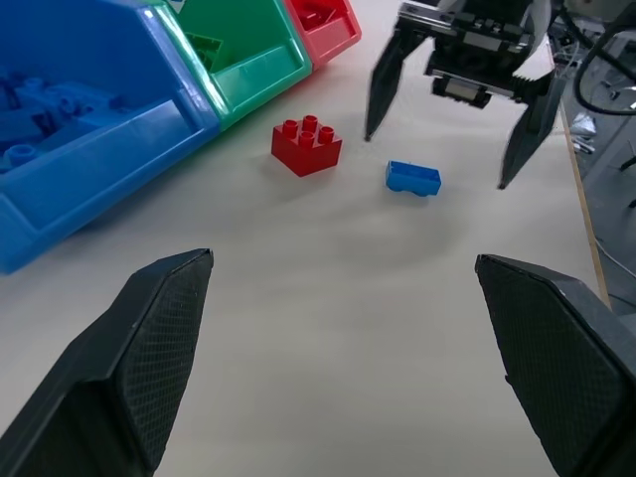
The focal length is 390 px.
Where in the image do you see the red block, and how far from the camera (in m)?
(307, 146), 0.224 m

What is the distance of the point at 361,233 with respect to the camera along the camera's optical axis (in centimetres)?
20.3

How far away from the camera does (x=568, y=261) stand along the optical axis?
0.207 metres

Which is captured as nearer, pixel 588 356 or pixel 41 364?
pixel 588 356

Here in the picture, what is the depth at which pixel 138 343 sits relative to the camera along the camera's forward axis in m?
0.062

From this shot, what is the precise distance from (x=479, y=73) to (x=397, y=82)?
0.049 meters

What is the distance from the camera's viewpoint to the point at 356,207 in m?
0.218

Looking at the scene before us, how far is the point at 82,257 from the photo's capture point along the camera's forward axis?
0.537 ft

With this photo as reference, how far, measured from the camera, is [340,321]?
157 millimetres

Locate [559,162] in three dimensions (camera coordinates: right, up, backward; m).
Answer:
(0.178, 0.058, -0.286)

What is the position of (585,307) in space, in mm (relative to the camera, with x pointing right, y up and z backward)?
(46, -12, -67)

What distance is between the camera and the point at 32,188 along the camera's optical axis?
5.11 inches

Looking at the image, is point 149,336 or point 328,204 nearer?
point 149,336

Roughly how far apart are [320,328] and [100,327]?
0.099 metres

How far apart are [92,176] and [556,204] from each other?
254mm

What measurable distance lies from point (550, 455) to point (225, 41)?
31.0cm

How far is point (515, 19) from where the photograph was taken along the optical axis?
204 millimetres

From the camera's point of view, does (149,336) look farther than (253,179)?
No
